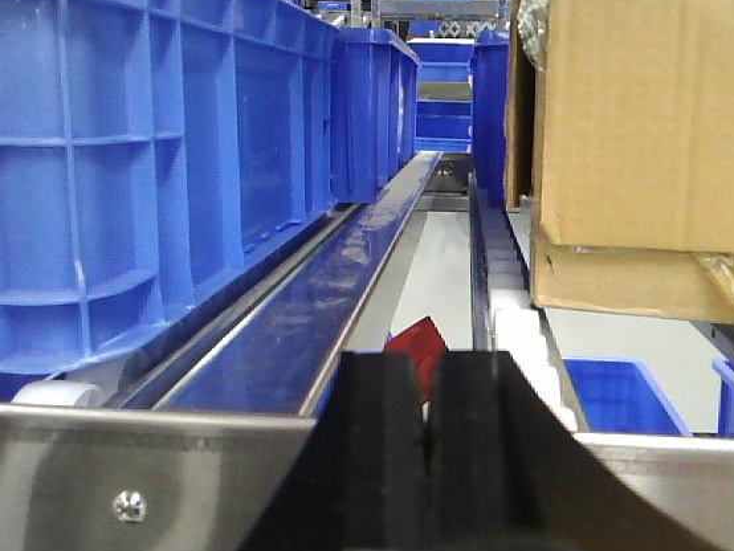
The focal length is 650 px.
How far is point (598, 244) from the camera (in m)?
0.31
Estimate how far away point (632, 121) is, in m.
0.30
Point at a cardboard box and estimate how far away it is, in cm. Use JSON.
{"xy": [686, 133], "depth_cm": 29.7}
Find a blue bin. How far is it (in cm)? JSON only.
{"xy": [490, 62], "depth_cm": 64.3}
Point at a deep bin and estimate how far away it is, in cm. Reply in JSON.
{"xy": [375, 89], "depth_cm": 64.5}
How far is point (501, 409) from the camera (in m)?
0.10
